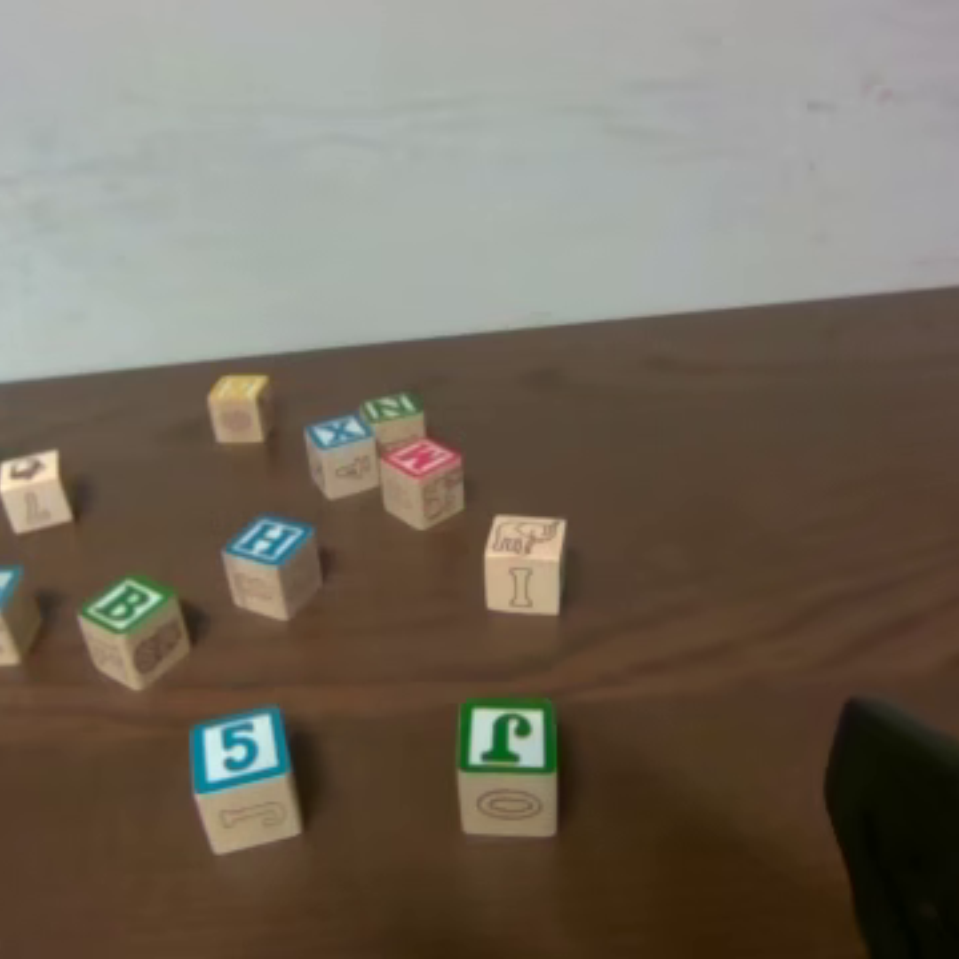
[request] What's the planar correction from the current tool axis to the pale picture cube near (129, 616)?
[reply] Move 9.7 centimeters left and 11.9 centimeters down.
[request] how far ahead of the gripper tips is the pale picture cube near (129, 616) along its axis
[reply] Still 21.2 centimeters.
